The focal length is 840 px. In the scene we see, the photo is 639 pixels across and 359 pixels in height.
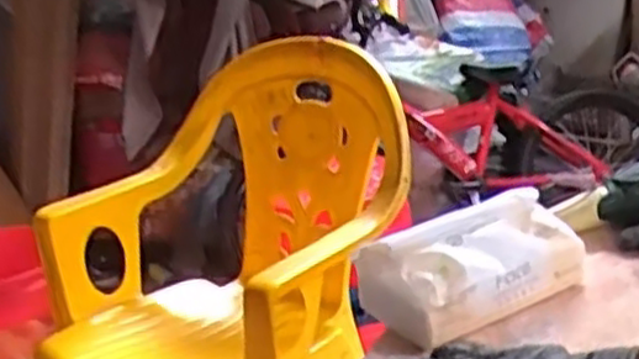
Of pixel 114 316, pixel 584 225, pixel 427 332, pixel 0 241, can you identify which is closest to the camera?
pixel 427 332

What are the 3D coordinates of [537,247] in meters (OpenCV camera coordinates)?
(0.153, 0.047, 0.580)

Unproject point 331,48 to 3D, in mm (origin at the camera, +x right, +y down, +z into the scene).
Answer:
(23, -214, 1434)

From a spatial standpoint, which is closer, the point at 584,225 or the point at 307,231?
the point at 584,225

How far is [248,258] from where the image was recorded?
1.603 metres

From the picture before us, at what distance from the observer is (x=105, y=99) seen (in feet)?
7.378

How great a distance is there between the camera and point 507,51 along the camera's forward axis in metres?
2.614

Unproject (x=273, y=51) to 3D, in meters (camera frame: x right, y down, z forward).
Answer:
(-0.071, -0.211, 1.461)

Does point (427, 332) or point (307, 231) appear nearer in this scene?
point (427, 332)

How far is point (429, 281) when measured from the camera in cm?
53.1

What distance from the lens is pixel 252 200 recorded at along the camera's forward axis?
1.603 meters

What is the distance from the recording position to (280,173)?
1.537m

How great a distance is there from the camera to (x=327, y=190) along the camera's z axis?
1.507 m

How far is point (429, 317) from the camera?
52.6 centimetres

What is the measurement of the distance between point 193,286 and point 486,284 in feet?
3.462

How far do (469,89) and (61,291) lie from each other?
4.174ft

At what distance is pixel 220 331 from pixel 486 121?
1.112m

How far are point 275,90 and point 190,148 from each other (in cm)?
19.6

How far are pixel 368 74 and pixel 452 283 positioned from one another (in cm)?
89.1

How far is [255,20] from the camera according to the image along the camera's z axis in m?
2.278

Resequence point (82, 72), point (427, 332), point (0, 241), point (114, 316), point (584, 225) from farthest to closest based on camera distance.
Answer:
point (82, 72) > point (0, 241) > point (114, 316) > point (584, 225) > point (427, 332)

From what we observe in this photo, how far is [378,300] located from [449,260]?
0.189 ft

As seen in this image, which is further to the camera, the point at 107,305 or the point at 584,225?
the point at 107,305
